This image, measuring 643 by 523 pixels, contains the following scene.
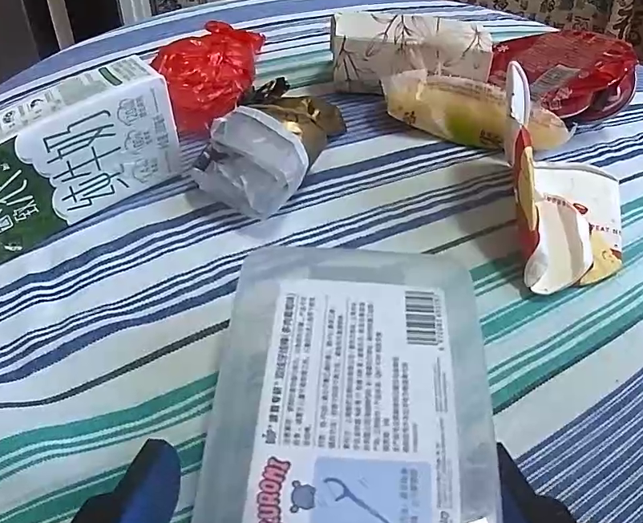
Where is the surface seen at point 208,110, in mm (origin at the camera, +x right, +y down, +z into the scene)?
(-50, -68, 210)

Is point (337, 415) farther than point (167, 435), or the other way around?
point (167, 435)

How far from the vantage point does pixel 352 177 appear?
19.7cm

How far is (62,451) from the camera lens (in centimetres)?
11.3

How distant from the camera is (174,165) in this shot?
19.3 centimetres

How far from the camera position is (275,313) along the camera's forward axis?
0.364 feet

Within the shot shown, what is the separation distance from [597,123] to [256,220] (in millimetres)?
204

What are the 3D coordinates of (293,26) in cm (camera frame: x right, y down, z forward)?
(-2.1, -17.7, 34.3)

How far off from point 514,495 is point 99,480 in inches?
3.91

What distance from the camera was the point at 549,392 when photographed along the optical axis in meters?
0.127

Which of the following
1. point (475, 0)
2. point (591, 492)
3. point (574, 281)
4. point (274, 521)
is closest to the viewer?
point (274, 521)

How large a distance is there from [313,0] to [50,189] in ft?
1.067

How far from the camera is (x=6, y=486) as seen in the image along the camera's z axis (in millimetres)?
104

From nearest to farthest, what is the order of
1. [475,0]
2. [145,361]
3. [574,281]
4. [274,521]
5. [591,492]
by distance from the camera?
[274,521], [591,492], [145,361], [574,281], [475,0]

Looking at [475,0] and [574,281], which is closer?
[574,281]

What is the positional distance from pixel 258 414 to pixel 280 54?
266mm

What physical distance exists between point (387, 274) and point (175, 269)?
0.250 ft

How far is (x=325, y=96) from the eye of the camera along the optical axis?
254 mm

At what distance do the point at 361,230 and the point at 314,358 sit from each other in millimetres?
79

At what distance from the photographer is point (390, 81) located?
21.6 centimetres

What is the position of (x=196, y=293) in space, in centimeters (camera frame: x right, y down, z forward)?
(-4.0, 1.0, 15.3)

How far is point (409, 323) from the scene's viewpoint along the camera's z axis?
0.362 feet

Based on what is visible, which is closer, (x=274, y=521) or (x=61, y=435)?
(x=274, y=521)
